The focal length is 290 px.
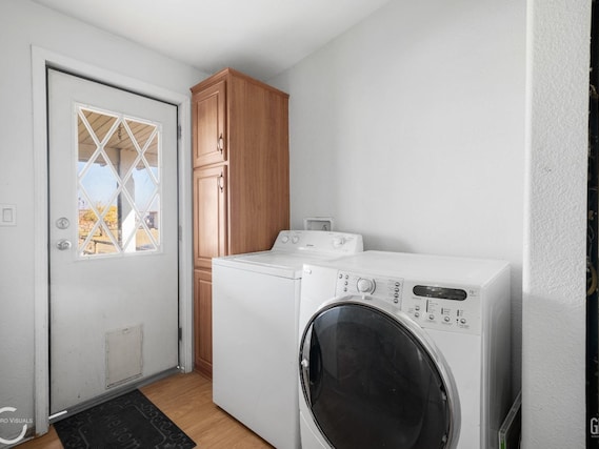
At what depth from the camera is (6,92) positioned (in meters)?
1.52

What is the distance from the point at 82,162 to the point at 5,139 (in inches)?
14.3

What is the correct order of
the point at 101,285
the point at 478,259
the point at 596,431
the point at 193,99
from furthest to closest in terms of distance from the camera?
the point at 193,99
the point at 101,285
the point at 478,259
the point at 596,431

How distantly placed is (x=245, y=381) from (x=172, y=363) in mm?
991

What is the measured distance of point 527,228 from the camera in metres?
0.92

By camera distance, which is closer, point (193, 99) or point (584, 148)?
point (584, 148)

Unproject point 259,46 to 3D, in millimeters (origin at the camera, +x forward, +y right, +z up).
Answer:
(2078, -288, 1271)

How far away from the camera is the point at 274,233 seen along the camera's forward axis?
225 centimetres

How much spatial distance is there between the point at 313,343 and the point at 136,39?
2.25 metres

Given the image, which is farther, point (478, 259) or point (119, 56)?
point (119, 56)

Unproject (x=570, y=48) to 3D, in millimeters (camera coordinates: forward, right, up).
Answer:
(855, 781, 507)

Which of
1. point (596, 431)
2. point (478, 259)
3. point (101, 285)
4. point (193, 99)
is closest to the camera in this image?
point (596, 431)

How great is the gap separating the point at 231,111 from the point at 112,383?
1999mm

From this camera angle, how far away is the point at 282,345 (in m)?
1.40

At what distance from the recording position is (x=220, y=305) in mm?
1741

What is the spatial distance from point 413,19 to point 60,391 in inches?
119

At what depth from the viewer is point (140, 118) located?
2.08 metres

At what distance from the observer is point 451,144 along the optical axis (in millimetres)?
1559

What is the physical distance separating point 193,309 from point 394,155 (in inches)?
73.7

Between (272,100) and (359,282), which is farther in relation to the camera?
(272,100)

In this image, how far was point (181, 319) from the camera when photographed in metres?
2.28

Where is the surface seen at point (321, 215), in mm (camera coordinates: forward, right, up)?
(2152, 161, 69)

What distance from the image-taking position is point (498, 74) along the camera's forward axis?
4.61 ft
